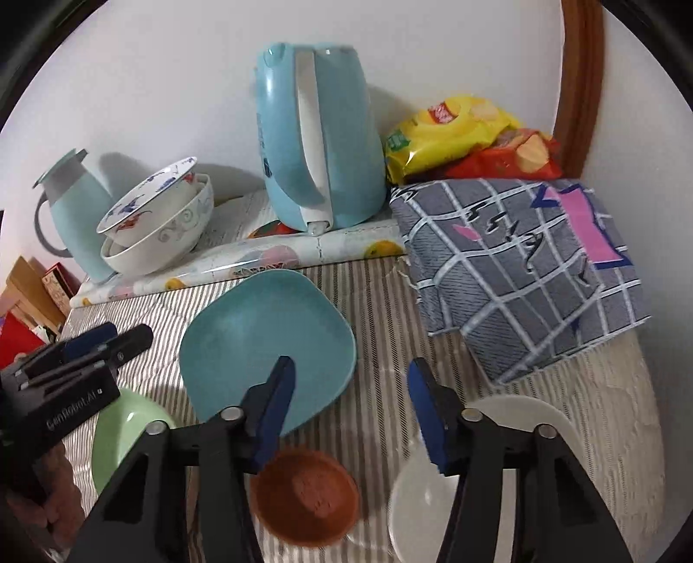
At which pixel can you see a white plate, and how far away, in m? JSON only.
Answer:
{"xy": [433, 498], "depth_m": 0.119}

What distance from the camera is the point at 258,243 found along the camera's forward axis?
10.74 inches

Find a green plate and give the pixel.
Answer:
(126, 433)

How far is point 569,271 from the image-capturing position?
7.39 inches

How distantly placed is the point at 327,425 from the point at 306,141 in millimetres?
232

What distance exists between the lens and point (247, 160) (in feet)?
1.165

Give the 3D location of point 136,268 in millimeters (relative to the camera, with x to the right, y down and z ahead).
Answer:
(-265, -33, 249)

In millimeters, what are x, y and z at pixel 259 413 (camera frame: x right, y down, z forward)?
(-30, 38, 76)

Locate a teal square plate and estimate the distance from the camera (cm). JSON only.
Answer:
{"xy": [269, 342], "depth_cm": 22.0}

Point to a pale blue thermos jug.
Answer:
(74,208)

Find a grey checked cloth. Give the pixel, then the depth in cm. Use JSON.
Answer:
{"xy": [529, 269], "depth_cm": 19.3}

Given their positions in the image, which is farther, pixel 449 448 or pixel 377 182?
pixel 377 182

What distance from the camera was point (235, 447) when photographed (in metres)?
0.064

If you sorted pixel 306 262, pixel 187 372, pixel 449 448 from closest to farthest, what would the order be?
pixel 449 448, pixel 187 372, pixel 306 262

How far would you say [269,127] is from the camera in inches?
6.13

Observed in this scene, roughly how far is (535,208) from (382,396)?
21.5 cm

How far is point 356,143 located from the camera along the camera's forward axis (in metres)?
0.230

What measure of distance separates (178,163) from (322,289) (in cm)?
32.5

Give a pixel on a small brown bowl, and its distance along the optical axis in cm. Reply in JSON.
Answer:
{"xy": [308, 503], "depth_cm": 14.2}

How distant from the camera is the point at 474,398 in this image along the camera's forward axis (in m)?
0.177

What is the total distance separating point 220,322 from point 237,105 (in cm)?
30.3

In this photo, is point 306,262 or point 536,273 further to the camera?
point 306,262

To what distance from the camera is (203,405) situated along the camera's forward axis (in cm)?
17.4
